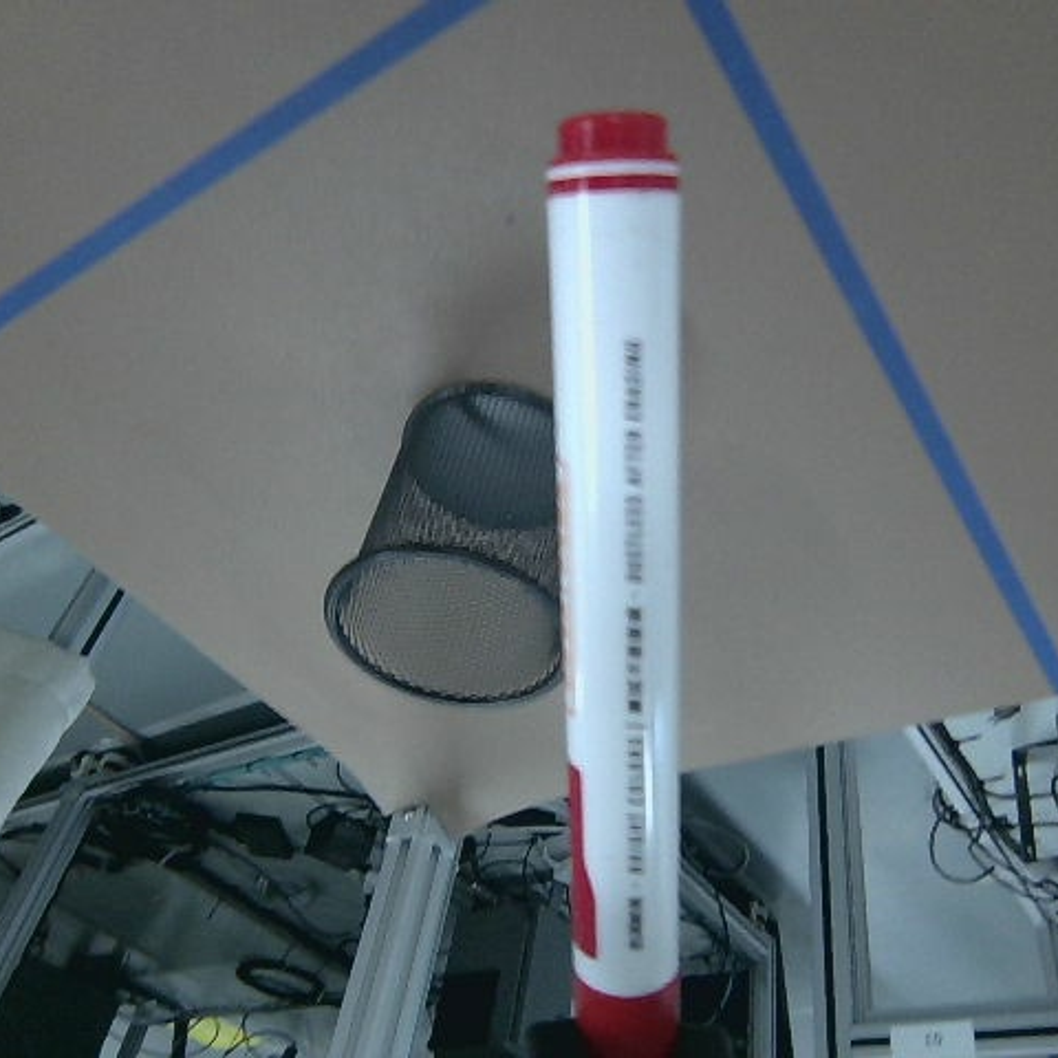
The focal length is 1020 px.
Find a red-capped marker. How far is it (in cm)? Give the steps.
Position in the image: (616, 571)
Edges: (560, 584), (679, 584)
Apparent span = 679 - 560 = 119 px
Actual span ≈ 1.4 cm
Distance from the camera = focal length * actual span / apparent span = 1020 * 1.4 / 119 = 12.0 cm
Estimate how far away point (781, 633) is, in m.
0.492
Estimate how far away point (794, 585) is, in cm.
46.8
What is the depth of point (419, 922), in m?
0.612
